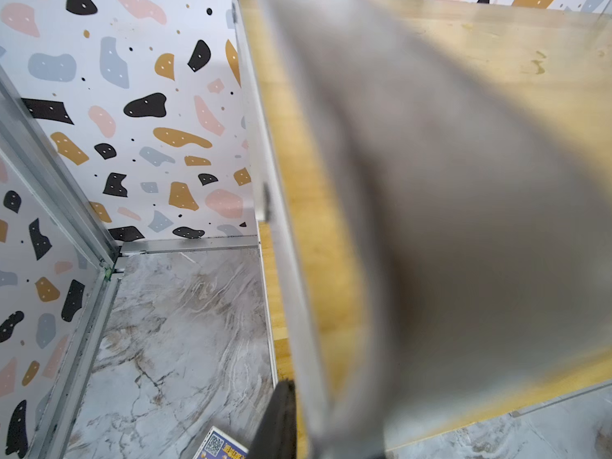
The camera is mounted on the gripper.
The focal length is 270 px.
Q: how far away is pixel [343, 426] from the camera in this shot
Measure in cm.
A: About 6.3 centimeters
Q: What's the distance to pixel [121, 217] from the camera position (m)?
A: About 0.424 meters
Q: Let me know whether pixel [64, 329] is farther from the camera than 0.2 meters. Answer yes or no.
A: Yes
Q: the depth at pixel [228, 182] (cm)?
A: About 40.5 centimeters
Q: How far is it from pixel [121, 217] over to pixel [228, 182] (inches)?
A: About 6.7 inches
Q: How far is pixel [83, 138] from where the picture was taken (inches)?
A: About 13.3 inches
